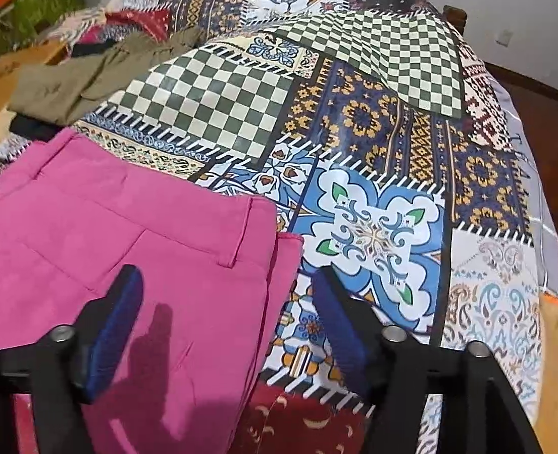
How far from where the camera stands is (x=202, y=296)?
149 millimetres

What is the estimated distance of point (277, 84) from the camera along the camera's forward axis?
10.96 inches

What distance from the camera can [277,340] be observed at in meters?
0.162

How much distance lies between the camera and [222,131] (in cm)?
27.5

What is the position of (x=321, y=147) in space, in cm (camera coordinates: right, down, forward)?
(4.0, -7.2, 28.1)

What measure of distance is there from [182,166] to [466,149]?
30.1cm

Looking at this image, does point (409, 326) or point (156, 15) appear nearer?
point (409, 326)

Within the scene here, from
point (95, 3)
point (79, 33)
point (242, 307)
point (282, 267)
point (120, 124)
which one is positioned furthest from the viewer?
point (95, 3)

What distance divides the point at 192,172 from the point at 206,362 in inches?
6.47

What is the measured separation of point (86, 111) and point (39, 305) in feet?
1.039

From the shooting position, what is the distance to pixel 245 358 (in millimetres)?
137

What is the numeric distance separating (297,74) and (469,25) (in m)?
1.501

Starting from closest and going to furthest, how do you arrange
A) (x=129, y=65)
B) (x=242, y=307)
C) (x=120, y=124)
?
(x=242, y=307) < (x=120, y=124) < (x=129, y=65)

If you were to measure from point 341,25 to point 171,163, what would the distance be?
32.8 cm

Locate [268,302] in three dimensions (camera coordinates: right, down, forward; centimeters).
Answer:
(-0.5, 4.0, 16.4)

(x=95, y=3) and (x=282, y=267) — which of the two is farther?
(x=95, y=3)

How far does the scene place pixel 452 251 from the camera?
0.766 ft

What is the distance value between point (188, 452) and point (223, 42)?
342 mm

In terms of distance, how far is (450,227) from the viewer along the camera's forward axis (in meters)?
0.246

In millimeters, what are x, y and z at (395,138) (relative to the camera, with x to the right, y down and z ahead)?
(124, -88, 301)

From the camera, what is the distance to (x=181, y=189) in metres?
0.188

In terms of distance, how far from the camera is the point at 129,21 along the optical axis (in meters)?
0.476

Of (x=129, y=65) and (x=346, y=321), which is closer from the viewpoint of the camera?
(x=346, y=321)
